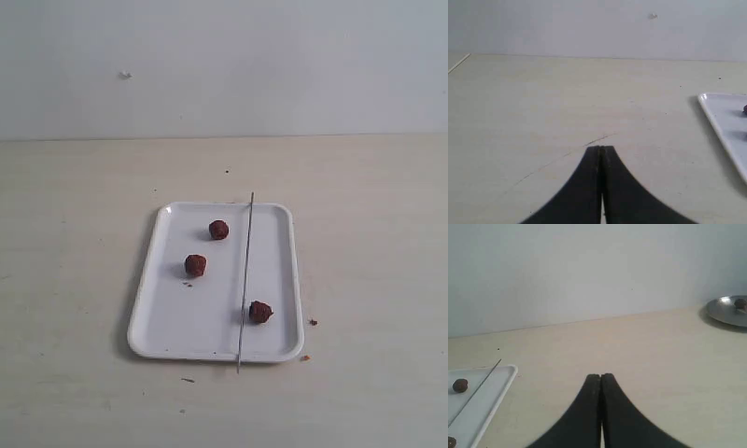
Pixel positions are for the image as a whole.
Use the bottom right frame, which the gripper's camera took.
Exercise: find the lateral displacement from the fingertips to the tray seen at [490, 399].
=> left by 7.6 inches
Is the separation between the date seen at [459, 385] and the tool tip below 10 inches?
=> no
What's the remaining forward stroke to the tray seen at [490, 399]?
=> 10.0 inches
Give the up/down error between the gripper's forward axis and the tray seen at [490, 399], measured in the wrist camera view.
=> down by 7.9 inches
